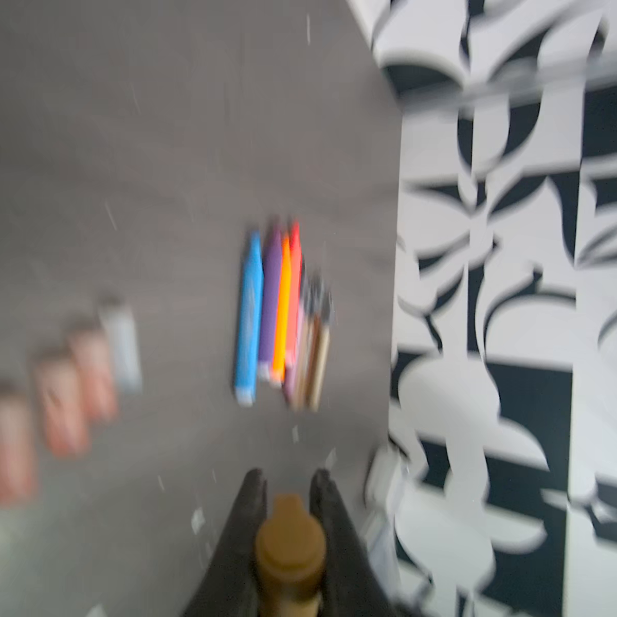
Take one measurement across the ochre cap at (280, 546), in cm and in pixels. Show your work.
Physical size ≈ 1.3 cm
Opposite edges: (255, 546), (325, 546)
Apparent size = 325 − 255 = 70 px
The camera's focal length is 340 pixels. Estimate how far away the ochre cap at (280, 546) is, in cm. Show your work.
Depth = focal length × physical size / apparent size = 340 × 1.3 / 70 = 6.3 cm
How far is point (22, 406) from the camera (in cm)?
13.7
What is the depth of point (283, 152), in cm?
31.8
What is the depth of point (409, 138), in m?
0.74
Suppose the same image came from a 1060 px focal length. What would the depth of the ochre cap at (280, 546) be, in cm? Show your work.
Depth = focal length × physical size / apparent size = 1060 × 1.3 / 70 = 19.7 cm
